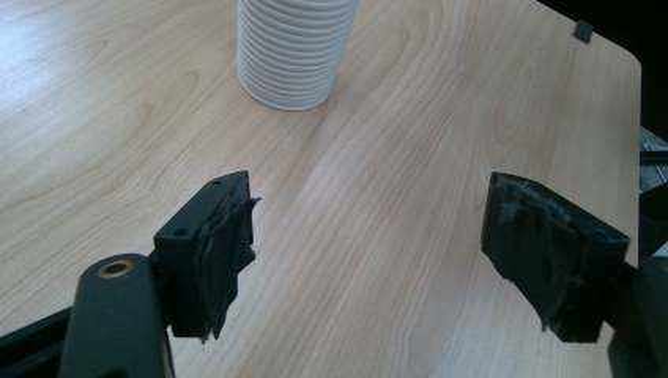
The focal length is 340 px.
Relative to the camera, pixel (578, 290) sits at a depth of 7 cm.
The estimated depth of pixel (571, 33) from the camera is 41 cm.
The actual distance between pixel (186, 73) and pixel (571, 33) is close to 44 cm.
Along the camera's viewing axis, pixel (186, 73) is 24 cm out.
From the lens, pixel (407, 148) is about 26 cm away.
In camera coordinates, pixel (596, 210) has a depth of 27 cm.
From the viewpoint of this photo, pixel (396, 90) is 28 cm away.
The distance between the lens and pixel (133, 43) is 25 cm.
